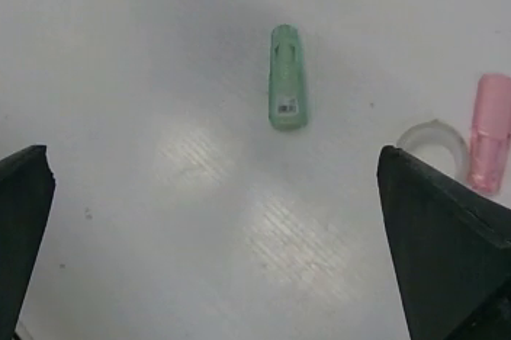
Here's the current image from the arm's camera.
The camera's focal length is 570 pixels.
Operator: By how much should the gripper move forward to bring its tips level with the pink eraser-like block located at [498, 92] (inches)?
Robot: 6.6 inches in the pointing direction.
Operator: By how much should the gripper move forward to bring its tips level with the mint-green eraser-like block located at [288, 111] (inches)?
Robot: 6.8 inches in the pointing direction.
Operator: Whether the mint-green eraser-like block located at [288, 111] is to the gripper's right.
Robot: yep
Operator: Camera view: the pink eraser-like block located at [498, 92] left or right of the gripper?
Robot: Right for the pink eraser-like block located at [498, 92].
